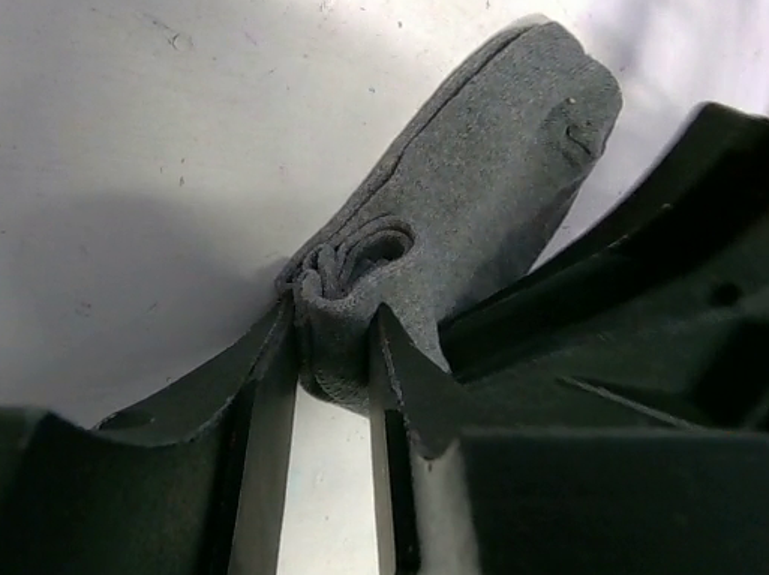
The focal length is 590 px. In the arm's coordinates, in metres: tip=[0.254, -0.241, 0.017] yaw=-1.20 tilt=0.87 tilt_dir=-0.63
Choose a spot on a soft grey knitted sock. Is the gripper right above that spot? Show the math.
Soft grey knitted sock: at (453, 216)
Going straight down, the gripper lands at: (332, 312)
Error right in the picture: about 0.053 m
Error up in the picture: about 0.009 m
Picture right, in the arm's axes = (cos(yaw), sin(yaw)) = (cos(-1.20), sin(-1.20)) = (0.362, -0.932)
Picture up, in the arm's axes = (-sin(yaw), cos(yaw)) = (0.932, 0.362)
Move = error right * picture right + error up * picture up = 0.053 * (0.362, -0.932) + 0.009 * (0.932, 0.362) = (0.028, -0.046) m
New position = tip + move = (0.254, -0.241) + (0.028, -0.046) = (0.282, -0.287) m
Length of the move = sqrt(0.028^2 + (-0.046)^2) = 0.054 m
Lined up (within 0.02 m)? 0.054 >= 0.02, so no
